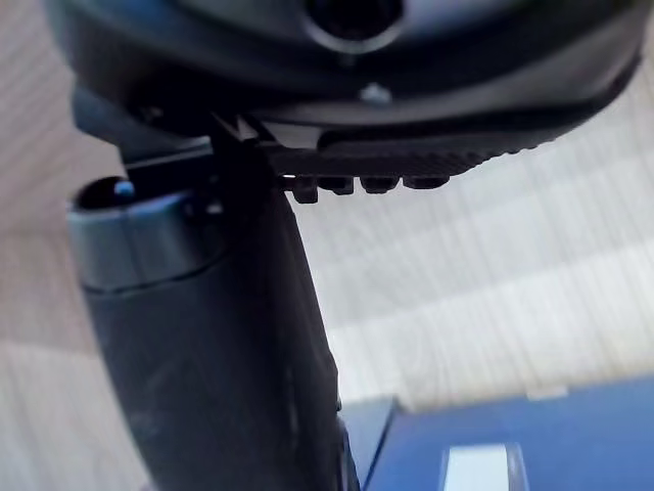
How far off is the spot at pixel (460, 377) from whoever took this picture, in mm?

334 mm

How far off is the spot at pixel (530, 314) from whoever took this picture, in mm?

310 mm

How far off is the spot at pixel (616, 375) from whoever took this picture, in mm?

293 mm

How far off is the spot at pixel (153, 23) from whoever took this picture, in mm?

41 mm

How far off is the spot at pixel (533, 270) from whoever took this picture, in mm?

300 mm

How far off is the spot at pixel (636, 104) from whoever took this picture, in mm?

254 mm

